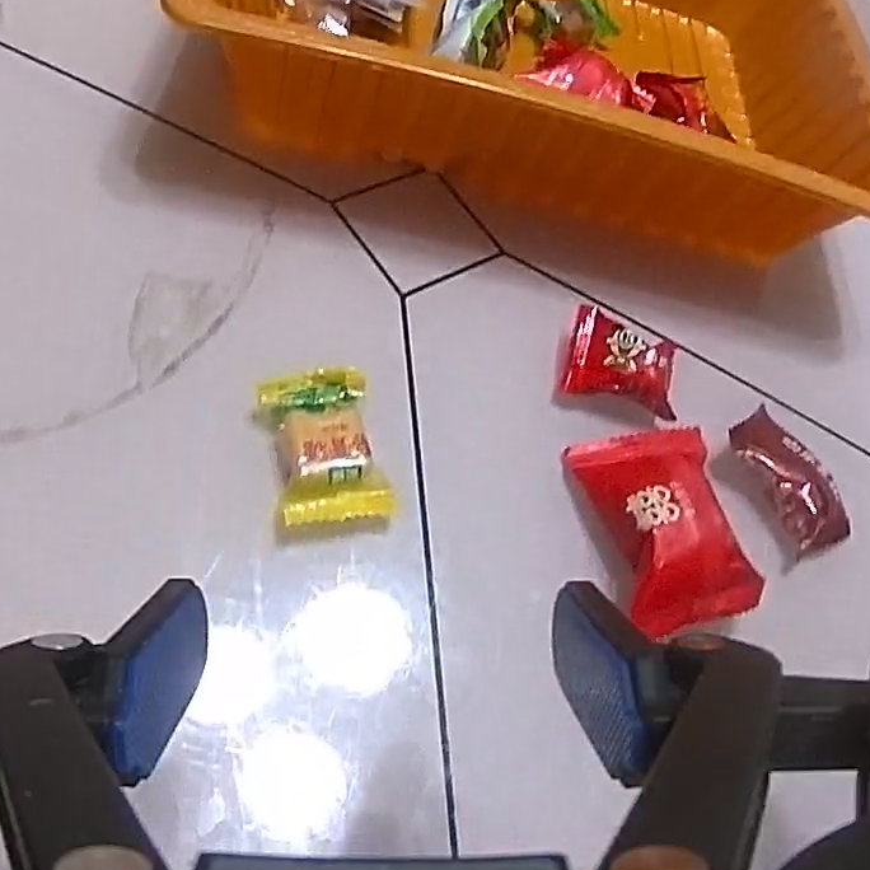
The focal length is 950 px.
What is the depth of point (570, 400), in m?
0.305
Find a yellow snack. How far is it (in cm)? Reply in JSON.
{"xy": [324, 454], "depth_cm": 25.9}
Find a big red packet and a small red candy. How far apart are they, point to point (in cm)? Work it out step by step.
Big red packet: pixel (662, 523), depth ≈ 25.6 cm
Small red candy: pixel (613, 364), depth ≈ 29.6 cm
Difference in the image plane ≈ 4.5 cm
Depth difference = 29.6 - 25.6 = 4.0 cm
Straight-line distance = sqrt(difference in the image plane^2 + depth difference^2) = sqrt(4.5^2 + 4.0^2) = 6.0 cm
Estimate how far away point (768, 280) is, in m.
0.358
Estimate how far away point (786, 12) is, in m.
0.401
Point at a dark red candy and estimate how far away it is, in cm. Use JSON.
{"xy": [789, 481], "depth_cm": 28.9}
